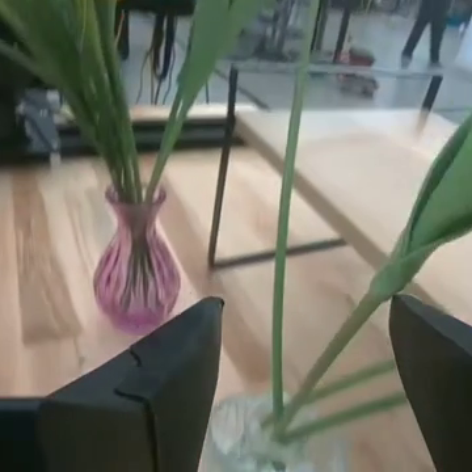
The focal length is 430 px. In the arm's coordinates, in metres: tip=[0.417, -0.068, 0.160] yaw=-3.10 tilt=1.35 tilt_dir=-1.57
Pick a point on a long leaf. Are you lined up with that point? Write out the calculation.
Long leaf: pixel (462, 171)
Spot straight below the gripper: below the image
Error right in the image: about 0.038 m
Error up in the image: about 0.026 m
Image right, in the arm's axes = (cos(yaw), sin(yaw)) = (cos(-3.10), sin(-3.10)) = (-0.999, -0.042)
Image up, in the arm's axes = (-sin(yaw), cos(yaw)) = (0.042, -0.999)
Move = error right * image right + error up * image up = 0.038 * (-0.999, -0.042) + 0.026 * (0.042, -0.999) = (-0.037, -0.028) m
Target = tip + move = (0.417, -0.068) + (-0.037, -0.028) = (0.380, -0.096) m
Length of the move = sqrt((-0.037)^2 + (-0.028)^2) = 0.046 m
Lined up (within 0.02 m)? 0.046 >= 0.02, so no
